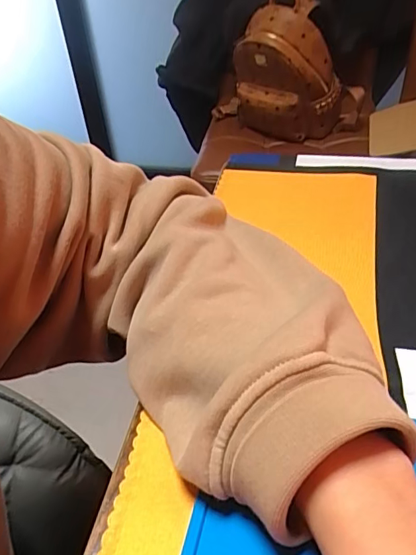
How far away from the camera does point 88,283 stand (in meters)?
0.28

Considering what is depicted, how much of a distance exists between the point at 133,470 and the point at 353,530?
0.11m

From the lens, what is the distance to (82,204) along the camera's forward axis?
26.2 centimetres

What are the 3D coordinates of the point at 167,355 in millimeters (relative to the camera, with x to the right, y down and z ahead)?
(-19, 37, 238)

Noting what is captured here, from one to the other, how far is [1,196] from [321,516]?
184 millimetres

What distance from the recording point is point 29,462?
48.4cm

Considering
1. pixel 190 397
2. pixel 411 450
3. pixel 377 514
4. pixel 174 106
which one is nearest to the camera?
pixel 377 514

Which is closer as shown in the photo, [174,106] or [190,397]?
[190,397]

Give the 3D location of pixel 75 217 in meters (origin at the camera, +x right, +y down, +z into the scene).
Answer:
(-0.069, -0.031, 0.256)

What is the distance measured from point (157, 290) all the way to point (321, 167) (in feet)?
0.80

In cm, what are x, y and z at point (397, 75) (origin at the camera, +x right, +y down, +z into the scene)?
(48.7, -52.0, 129.1)

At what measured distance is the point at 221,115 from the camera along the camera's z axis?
1.28m

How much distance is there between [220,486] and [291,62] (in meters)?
0.99

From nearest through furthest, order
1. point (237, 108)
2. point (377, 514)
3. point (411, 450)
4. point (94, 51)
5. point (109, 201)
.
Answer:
point (377, 514) < point (411, 450) < point (109, 201) < point (237, 108) < point (94, 51)

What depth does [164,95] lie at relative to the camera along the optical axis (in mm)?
1479

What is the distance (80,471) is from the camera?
1.649 feet

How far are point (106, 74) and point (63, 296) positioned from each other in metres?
1.60

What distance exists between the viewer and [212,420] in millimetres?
200

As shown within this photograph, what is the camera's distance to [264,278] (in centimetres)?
27.8

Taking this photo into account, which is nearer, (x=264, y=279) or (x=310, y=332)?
(x=310, y=332)

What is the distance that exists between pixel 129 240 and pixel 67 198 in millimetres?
40

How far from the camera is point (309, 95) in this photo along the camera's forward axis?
1.06 meters
